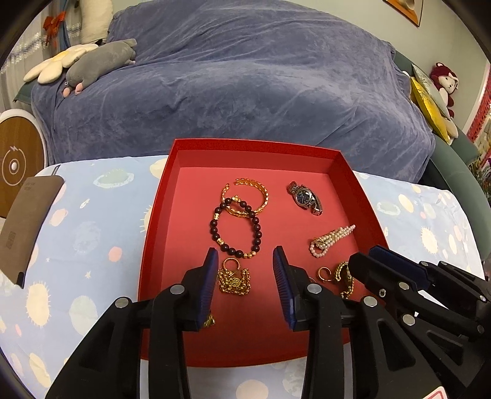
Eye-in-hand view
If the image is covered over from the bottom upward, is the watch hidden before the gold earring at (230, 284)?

no

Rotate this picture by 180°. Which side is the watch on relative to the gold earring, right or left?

left

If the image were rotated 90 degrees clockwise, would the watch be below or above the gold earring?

below

